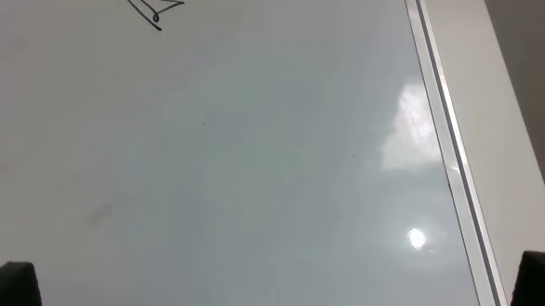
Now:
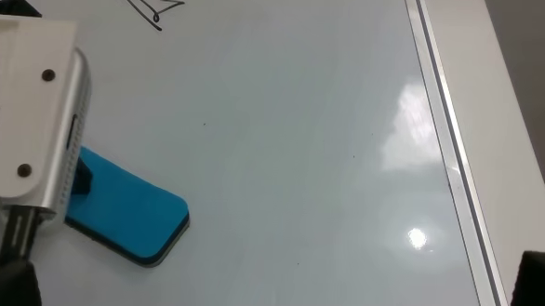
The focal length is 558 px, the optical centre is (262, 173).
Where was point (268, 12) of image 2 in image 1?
[267, 12]
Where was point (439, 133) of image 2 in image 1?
[439, 133]
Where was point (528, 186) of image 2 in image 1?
[528, 186]
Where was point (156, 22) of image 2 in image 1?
[156, 22]
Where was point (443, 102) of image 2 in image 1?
[442, 102]
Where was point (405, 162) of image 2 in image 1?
[404, 162]
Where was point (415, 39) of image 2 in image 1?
[415, 39]
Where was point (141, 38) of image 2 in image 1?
[141, 38]
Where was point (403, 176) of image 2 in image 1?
[402, 176]
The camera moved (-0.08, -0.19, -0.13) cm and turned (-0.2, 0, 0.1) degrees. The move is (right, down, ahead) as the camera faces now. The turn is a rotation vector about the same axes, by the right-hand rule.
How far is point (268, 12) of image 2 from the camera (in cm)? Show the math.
Same point in image 1: (267, 12)
Lens distortion: small
Without the rotation = (267, 12) rotated by (0.2, 0, -0.1) degrees = (267, 10)
Parallax in y = 10 - 12 = -2 px, too small to triangulate
Depth by eye ~ 53.3 cm
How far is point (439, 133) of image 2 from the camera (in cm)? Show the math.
Same point in image 1: (439, 133)
Lens distortion: small
Without the rotation = (439, 133) rotated by (0.2, 0, -0.1) degrees = (439, 131)
Parallax in y = 131 - 133 = -2 px, too small to triangulate
Depth by eye ~ 47.1 cm
